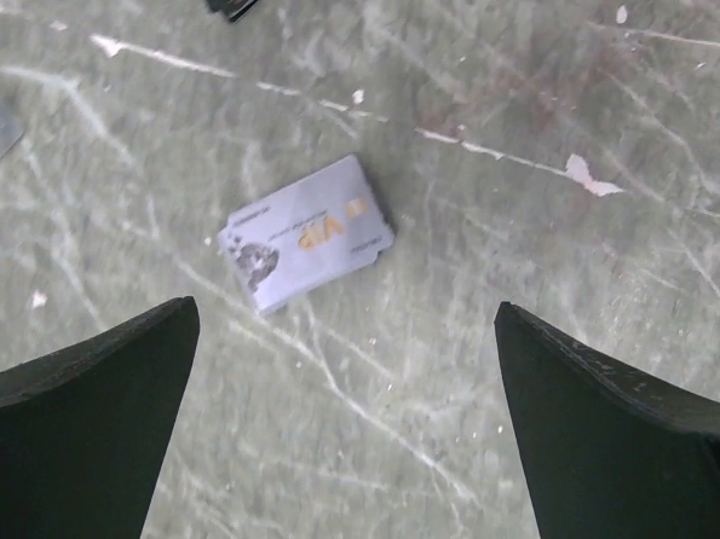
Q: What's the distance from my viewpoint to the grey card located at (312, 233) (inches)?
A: 12 inches
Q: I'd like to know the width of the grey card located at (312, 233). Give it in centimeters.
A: 6 centimeters
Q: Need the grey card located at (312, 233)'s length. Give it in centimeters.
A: 9 centimeters
